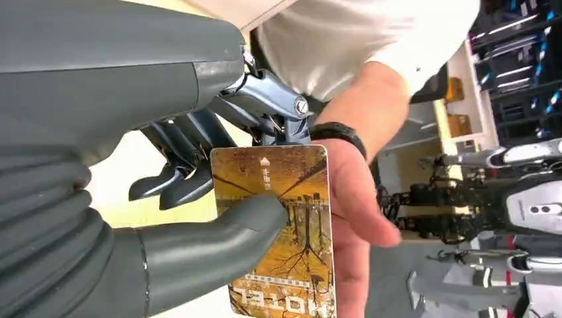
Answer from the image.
**Question:** Say the depth of the surface at 130,207. I need it in centimetres.
**Answer:** 35.9 centimeters

